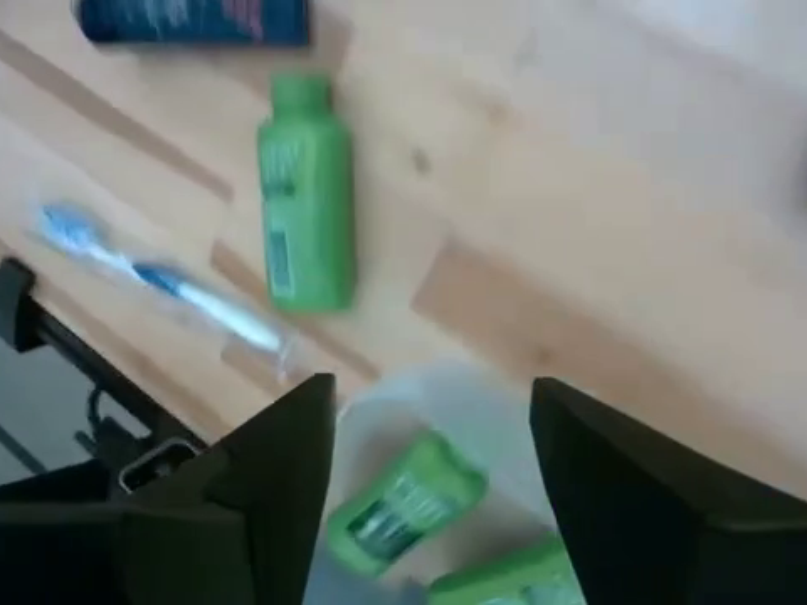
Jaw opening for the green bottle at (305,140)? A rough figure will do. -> 37 mm
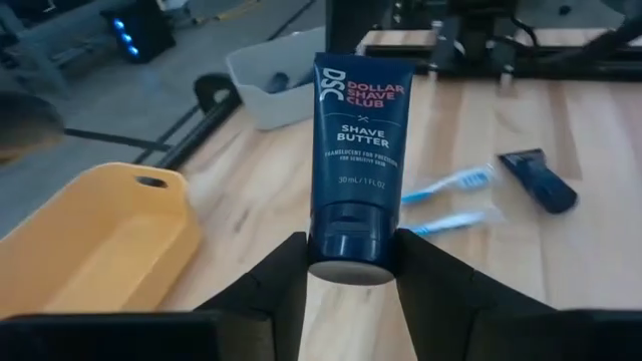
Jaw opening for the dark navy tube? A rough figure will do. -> 28 mm
